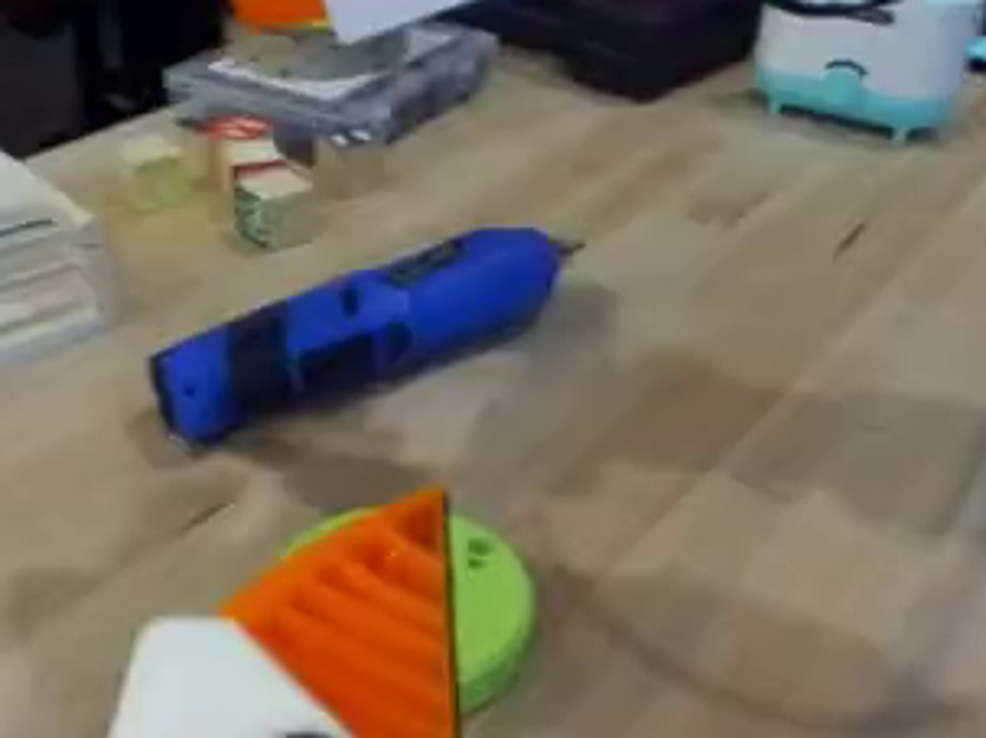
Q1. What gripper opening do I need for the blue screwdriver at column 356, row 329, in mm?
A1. about 47 millimetres

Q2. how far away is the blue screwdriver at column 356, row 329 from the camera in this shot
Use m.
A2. about 0.497 metres

